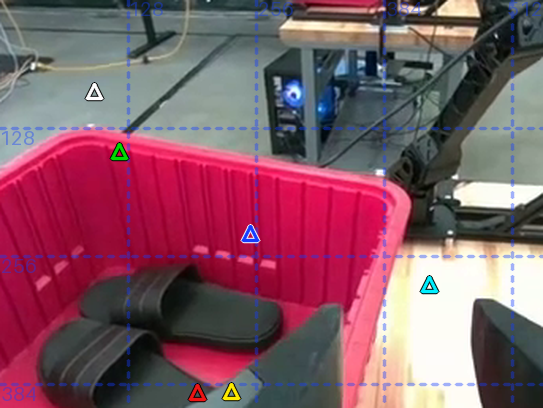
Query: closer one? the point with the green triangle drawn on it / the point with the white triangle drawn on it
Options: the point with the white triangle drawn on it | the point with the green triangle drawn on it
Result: the point with the green triangle drawn on it
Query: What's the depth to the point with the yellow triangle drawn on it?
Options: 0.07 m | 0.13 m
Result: 0.07 m
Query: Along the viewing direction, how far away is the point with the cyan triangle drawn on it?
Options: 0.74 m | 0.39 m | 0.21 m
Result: 0.74 m
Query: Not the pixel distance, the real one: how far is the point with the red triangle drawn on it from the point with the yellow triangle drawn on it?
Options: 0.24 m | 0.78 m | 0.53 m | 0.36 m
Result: 0.53 m
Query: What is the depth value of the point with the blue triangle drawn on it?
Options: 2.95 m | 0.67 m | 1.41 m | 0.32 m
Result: 0.67 m
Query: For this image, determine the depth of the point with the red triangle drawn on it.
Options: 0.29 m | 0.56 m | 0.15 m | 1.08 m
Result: 0.56 m
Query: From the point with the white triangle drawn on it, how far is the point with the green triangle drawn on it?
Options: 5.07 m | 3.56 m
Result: 3.56 m
